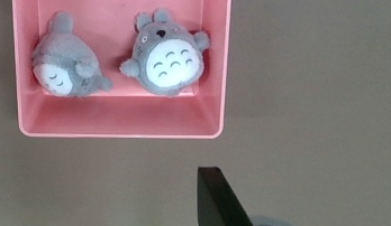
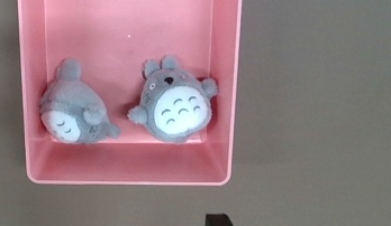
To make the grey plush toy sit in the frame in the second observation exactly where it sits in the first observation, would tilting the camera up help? No.
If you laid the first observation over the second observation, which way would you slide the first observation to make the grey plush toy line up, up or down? Down.
